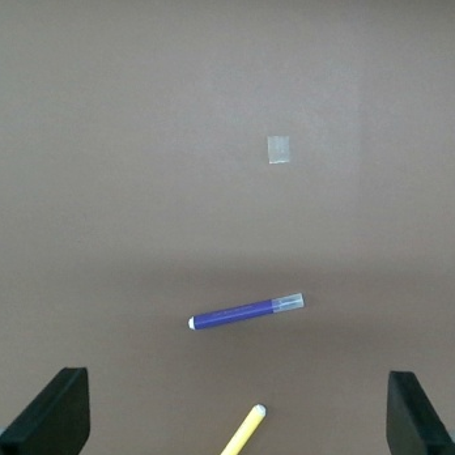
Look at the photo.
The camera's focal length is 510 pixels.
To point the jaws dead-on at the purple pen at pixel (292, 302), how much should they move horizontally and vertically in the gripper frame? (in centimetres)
You'd move 3.2 centimetres right and 10.0 centimetres down.
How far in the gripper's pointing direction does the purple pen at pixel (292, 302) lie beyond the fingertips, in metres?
Looks like 0.404 metres.
